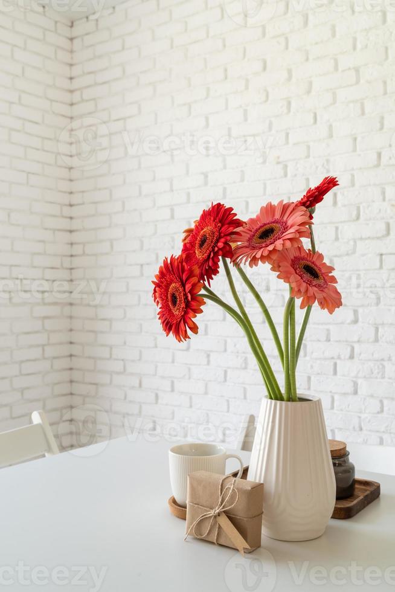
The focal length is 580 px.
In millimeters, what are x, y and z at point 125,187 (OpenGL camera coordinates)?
(-377, 571, -3043)

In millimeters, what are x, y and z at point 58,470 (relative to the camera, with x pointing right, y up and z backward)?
(-350, -438, -1452)

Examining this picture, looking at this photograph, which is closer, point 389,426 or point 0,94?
point 389,426

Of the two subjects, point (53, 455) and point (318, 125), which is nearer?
point (53, 455)

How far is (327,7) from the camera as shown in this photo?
2.40 m

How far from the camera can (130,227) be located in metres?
3.02

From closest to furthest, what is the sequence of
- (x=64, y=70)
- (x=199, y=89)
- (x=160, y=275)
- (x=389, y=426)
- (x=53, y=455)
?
(x=160, y=275)
(x=53, y=455)
(x=389, y=426)
(x=199, y=89)
(x=64, y=70)

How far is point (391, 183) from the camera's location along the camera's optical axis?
2246 millimetres

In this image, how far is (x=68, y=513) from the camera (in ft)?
3.81

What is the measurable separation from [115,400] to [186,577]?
2233 millimetres

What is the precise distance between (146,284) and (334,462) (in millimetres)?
1915

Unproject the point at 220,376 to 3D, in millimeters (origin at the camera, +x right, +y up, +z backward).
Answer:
(105, -375, -2688)

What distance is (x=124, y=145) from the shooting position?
3.06 metres

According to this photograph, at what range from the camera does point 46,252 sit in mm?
3152

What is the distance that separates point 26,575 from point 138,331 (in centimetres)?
209

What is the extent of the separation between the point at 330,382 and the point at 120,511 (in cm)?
140

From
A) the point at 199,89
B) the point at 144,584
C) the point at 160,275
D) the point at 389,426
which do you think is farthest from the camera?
the point at 199,89

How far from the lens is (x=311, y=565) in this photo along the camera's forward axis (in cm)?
93

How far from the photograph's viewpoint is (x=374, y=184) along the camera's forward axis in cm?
228

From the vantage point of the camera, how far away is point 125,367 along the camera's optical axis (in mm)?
3029

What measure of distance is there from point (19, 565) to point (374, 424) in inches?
65.7

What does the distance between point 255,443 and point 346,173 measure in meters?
1.59
